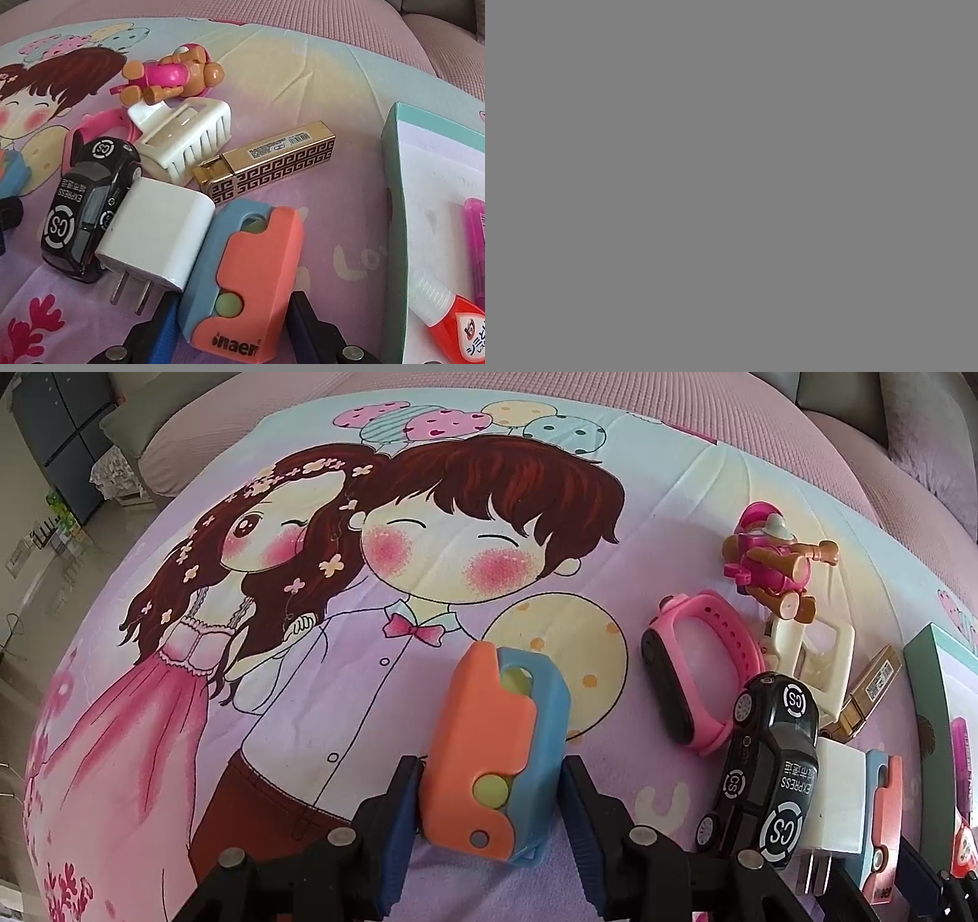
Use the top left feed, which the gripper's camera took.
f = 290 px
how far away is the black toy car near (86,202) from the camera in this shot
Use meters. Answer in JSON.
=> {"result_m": 0.114}
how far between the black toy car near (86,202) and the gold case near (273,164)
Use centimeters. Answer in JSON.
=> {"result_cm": 9.4}
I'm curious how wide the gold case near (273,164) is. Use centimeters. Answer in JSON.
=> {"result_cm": 2.3}
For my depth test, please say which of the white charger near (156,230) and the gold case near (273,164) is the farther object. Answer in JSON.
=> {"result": "gold case"}
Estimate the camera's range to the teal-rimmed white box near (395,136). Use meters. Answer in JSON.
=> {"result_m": 0.136}
